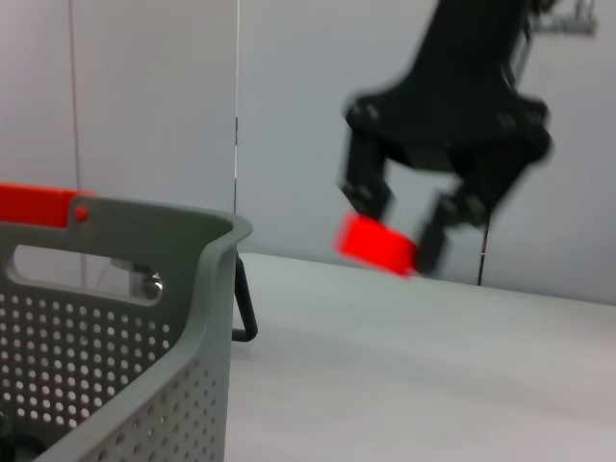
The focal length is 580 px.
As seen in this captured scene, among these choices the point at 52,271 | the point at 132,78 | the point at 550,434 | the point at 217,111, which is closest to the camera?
the point at 550,434

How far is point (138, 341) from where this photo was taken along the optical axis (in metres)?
0.365

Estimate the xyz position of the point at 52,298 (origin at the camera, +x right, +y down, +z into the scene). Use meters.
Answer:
(-0.159, 0.041, 0.378)

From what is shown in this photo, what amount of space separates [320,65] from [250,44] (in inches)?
4.41

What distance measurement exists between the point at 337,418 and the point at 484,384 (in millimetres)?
157

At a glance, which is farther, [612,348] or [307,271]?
[307,271]

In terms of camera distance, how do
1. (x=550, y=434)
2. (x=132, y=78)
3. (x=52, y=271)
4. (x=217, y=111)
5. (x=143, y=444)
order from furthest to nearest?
(x=217, y=111)
(x=132, y=78)
(x=52, y=271)
(x=550, y=434)
(x=143, y=444)

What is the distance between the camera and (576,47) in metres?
0.737

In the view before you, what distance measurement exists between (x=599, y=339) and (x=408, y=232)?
0.942 feet

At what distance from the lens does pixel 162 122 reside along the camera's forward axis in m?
0.921

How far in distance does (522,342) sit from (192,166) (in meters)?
0.562

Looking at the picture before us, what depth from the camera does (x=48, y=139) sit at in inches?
21.93

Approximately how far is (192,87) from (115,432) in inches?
30.65

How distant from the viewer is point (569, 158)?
766 mm

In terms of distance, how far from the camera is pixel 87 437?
18.1 cm

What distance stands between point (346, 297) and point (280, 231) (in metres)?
0.214

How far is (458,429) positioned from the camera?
1.556 ft

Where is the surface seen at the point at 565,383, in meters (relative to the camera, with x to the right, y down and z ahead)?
(0.249, 0.141, 0.559)

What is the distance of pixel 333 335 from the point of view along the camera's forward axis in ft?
2.084

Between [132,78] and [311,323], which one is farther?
[132,78]

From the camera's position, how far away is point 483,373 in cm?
57.0

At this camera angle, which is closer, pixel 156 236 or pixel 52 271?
pixel 156 236

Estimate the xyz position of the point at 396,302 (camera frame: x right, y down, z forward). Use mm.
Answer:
(120, 86, 743)
